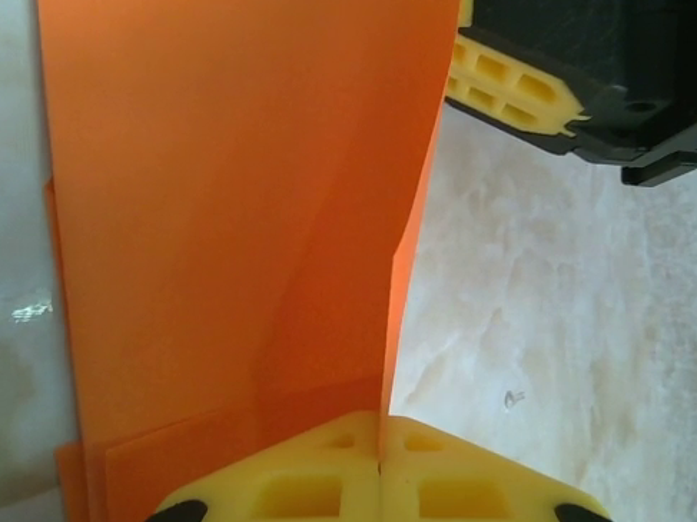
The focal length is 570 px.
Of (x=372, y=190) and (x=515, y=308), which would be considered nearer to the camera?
(x=372, y=190)

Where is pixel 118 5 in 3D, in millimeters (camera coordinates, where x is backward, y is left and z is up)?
(-96, 40, 44)

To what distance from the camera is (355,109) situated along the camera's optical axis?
0.12 meters

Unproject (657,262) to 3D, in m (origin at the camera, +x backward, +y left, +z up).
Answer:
(-0.340, -0.193, -0.001)

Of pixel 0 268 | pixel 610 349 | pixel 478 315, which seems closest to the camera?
pixel 0 268

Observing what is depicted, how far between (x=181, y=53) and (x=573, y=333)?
19.2cm

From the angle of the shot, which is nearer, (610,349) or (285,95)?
(285,95)

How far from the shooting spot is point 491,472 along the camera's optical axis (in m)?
0.07

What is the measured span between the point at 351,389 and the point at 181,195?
5.1 cm

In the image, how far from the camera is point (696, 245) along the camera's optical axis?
43.5 centimetres

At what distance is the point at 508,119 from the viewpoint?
0.14 meters

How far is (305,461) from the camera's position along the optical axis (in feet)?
0.25

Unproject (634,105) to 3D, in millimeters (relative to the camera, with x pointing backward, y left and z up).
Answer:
(-110, -58, 32)

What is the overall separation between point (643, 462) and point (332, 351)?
244mm

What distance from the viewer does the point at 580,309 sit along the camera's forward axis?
0.788ft

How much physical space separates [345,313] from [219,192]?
3.6 centimetres

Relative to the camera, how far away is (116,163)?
0.10 metres

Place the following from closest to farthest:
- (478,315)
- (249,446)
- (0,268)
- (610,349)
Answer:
(0,268) < (249,446) < (478,315) < (610,349)

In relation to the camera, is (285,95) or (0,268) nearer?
(0,268)

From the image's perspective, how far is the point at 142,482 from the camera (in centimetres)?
9.4

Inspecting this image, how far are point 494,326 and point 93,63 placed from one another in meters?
0.14

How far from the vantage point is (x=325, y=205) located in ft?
0.39

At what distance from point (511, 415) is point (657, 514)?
6.81 inches
